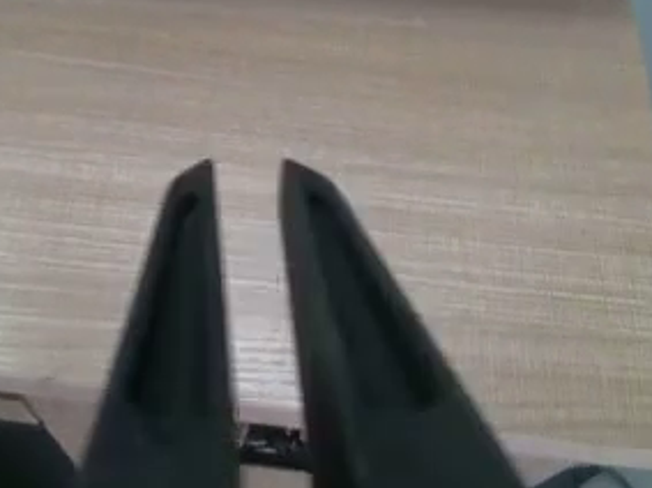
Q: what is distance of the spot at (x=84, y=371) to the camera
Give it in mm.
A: 343 mm
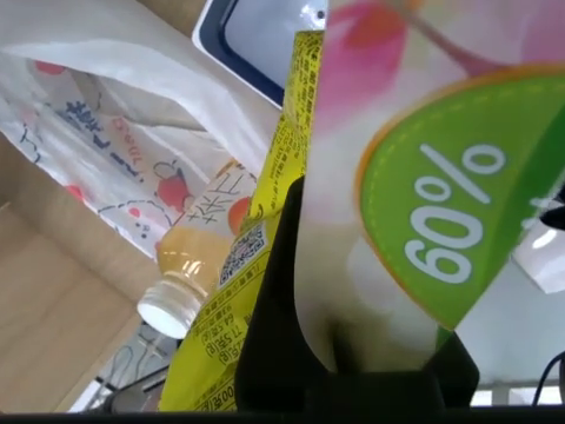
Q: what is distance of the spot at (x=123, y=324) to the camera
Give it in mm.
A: 717 mm
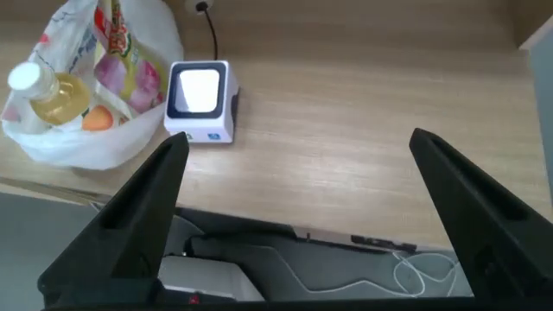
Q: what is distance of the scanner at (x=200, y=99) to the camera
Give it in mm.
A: 411 mm
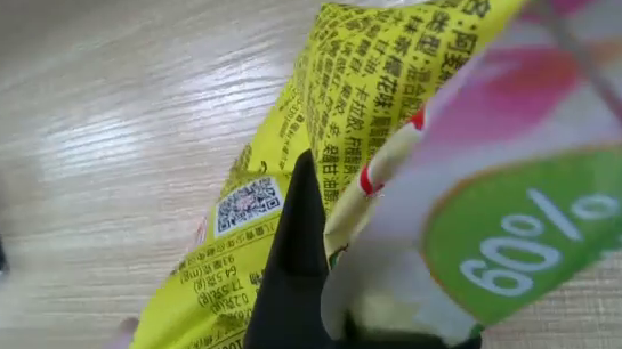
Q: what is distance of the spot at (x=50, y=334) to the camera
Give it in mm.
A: 269 mm
